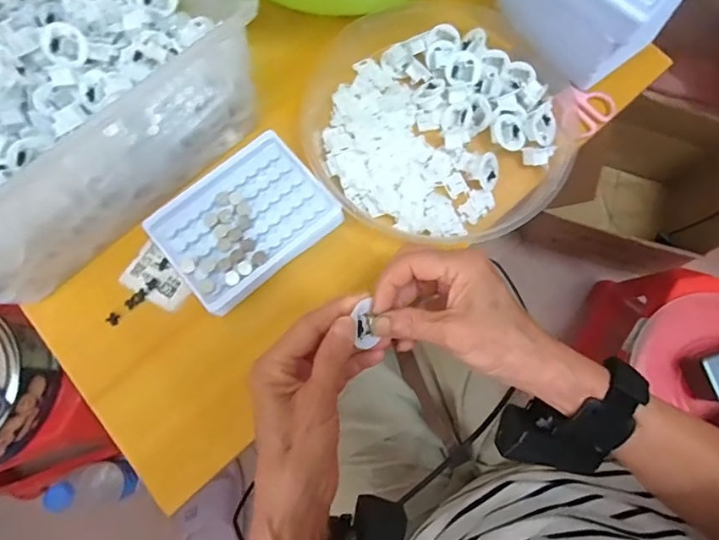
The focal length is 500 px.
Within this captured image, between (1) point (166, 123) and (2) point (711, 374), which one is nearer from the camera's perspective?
(1) point (166, 123)

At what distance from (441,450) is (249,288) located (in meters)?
0.26

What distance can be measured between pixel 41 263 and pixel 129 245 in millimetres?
67

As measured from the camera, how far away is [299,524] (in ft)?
0.94

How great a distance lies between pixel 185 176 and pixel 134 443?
212mm

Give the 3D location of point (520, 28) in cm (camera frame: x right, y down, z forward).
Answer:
(15.5, -23.2, 45.7)

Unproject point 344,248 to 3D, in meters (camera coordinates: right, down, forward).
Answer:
(-0.011, -0.019, 0.440)

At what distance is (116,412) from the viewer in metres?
0.41

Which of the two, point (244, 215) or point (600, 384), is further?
point (244, 215)

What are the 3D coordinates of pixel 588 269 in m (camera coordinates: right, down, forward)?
(0.439, -0.001, 0.922)

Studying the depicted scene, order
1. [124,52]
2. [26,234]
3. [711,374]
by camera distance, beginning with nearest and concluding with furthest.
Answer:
[26,234] → [124,52] → [711,374]

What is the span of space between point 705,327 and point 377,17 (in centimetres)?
55.0

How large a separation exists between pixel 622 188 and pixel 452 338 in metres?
0.81

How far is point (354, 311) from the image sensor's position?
32.5 centimetres

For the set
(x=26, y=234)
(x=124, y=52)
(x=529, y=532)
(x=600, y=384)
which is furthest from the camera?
(x=124, y=52)

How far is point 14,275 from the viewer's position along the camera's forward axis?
15.53 inches

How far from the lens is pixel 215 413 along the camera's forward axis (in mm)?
425

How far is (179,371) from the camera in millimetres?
422

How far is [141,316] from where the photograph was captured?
0.43 meters

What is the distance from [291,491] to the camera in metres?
0.28

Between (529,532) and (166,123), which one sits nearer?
(529,532)

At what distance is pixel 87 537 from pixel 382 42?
0.89 m

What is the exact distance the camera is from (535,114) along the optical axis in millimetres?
425
